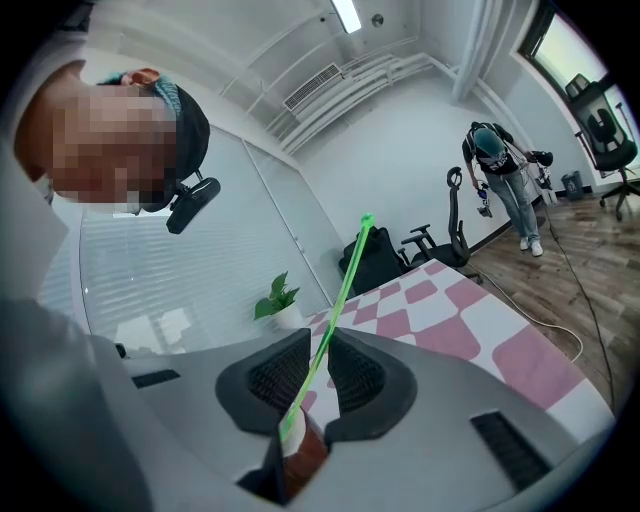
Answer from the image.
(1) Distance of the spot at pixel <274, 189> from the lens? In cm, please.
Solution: 124.3cm
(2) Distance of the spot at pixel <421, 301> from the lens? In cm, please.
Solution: 25.9cm
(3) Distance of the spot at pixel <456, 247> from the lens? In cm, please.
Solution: 101.9cm
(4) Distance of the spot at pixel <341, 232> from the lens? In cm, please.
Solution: 228.8cm
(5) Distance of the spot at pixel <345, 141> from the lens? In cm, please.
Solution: 209.2cm
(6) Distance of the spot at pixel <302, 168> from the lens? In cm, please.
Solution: 244.5cm
